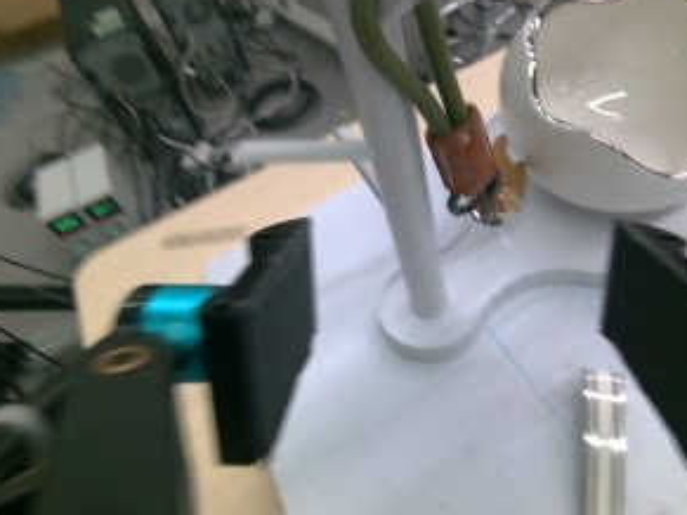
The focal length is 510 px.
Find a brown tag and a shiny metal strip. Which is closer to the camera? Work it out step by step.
Brown tag: pixel (466, 159), depth ≈ 17.9 cm
Shiny metal strip: pixel (605, 419), depth ≈ 22.9 cm
Comparison: 17.9 < 22.9
Closer to the camera: brown tag
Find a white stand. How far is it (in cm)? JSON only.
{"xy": [414, 201], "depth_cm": 20.6}
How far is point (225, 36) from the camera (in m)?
1.509
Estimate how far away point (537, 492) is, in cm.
23.1
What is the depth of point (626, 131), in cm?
31.8
